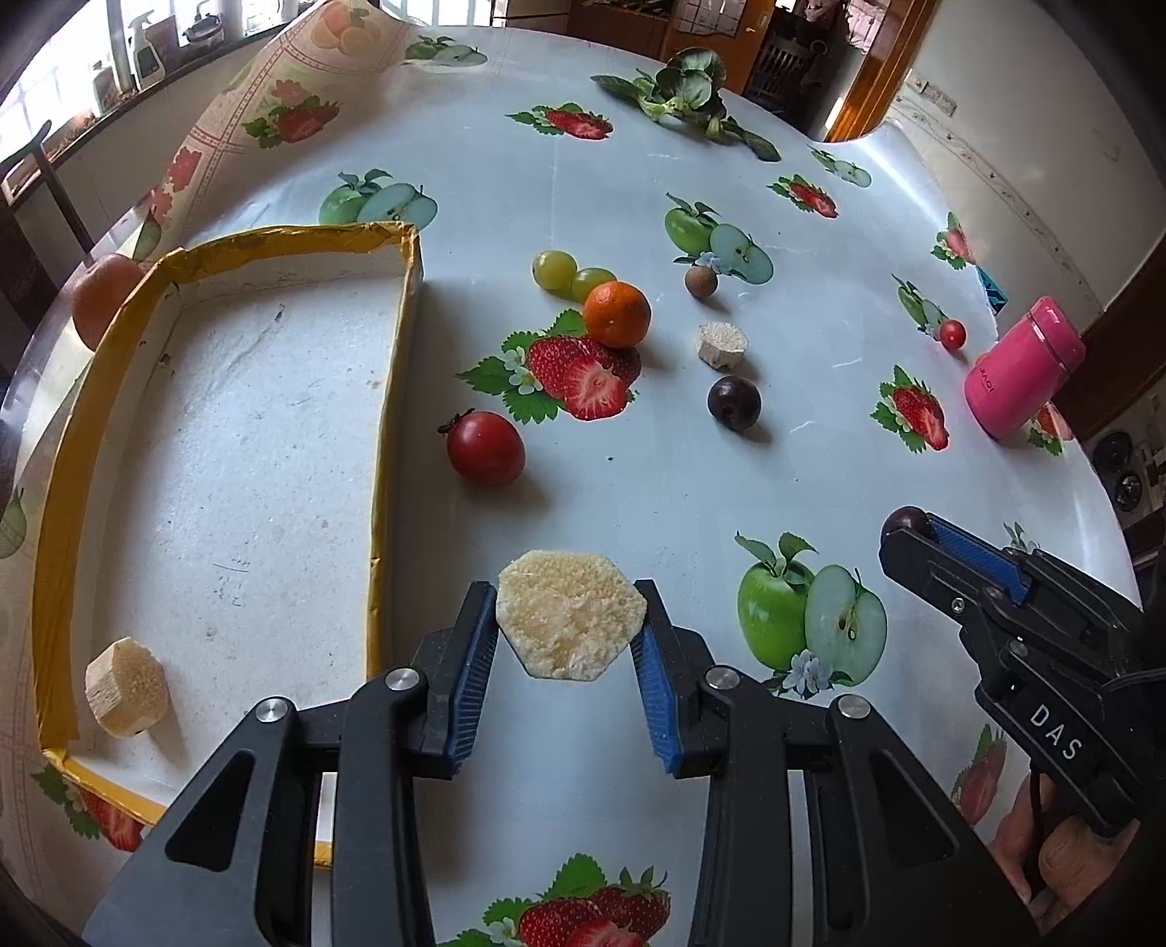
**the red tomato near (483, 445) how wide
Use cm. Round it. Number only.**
3

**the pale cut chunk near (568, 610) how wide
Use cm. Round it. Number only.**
3

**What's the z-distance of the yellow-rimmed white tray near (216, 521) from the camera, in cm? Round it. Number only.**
16

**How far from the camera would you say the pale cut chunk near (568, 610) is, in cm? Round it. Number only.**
10

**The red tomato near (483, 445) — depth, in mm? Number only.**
176

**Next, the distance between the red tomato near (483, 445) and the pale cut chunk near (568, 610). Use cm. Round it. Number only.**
9

